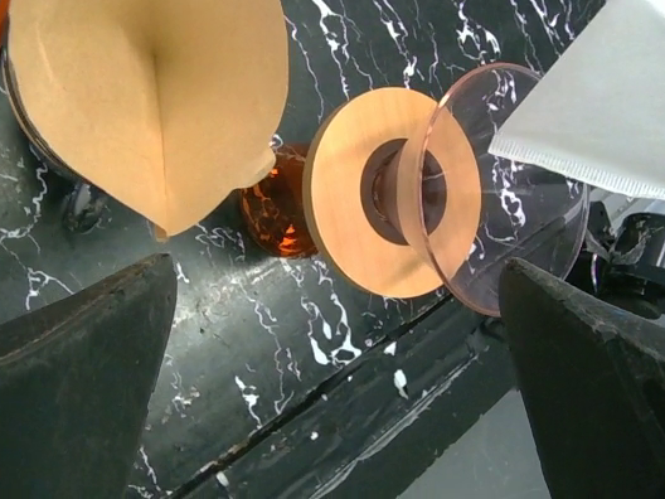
How far forward of the tool tip is the white filter at pixel 645,120, along the tool axis? Tell me briefly. -> I'd say 0.064 metres.
Which direction, left or right, aligns the end effector with the brown paper filter at pixel 147,32? Tell me briefly. -> That's left.
How far left or right of the fingertips is the white filter at pixel 645,120? Tell me briefly. -> 0.110 metres to the right or so.
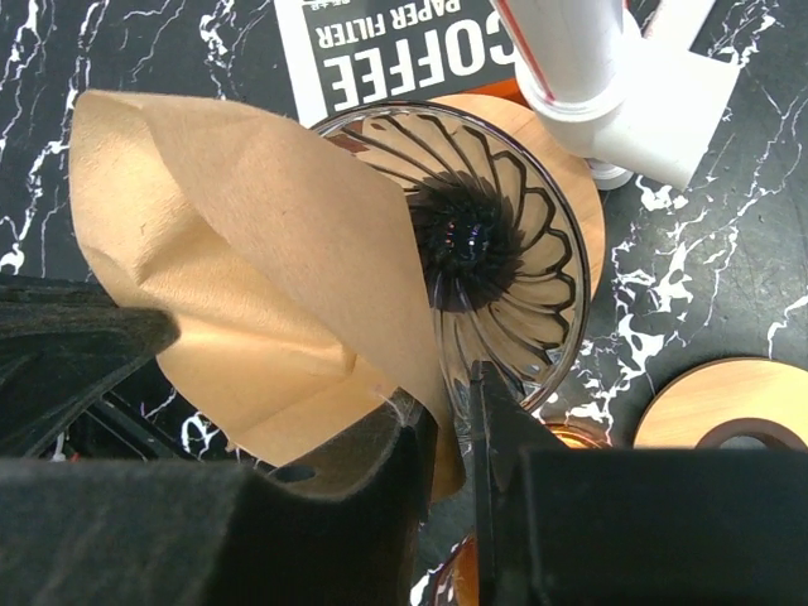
Which direction, left or right, aligns the end effector with the tan paper coffee filter at pixel 244,230? Tell me briefly. -> That's left.
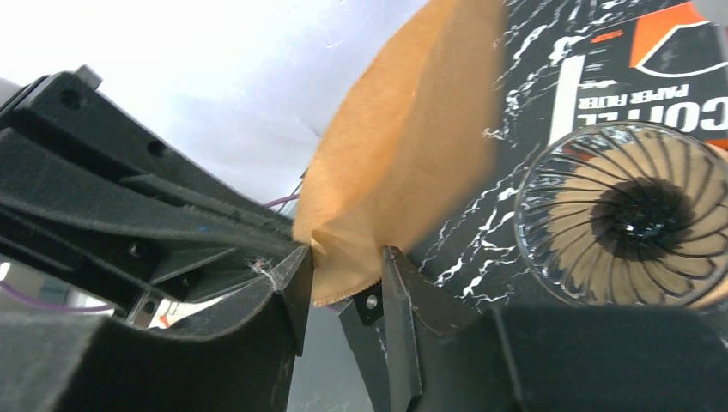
Which direction, left or right, aligns the end effector with the brown paper coffee filter at pixel 380,215? Tell me briefly. -> That's right.
